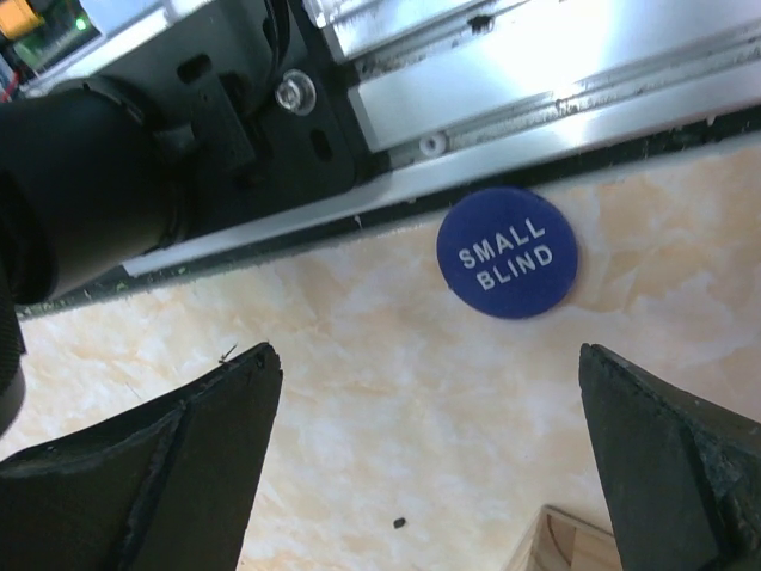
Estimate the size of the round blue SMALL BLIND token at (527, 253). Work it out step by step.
Physical size: about 4.7 cm
Endpoints: (437, 253), (577, 253)
Size in the image = 577 - 437 = 140 px
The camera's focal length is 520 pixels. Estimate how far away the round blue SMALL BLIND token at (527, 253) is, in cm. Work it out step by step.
Distance from the camera = focal length * physical size / size in the image = 520 * 4.7 / 140 = 17.5 cm
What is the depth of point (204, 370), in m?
0.264
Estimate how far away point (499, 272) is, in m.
0.177
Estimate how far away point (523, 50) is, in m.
0.146
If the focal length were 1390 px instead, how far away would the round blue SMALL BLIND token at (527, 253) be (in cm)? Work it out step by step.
Distance from the camera = focal length * physical size / size in the image = 1390 * 4.7 / 140 = 46.7 cm
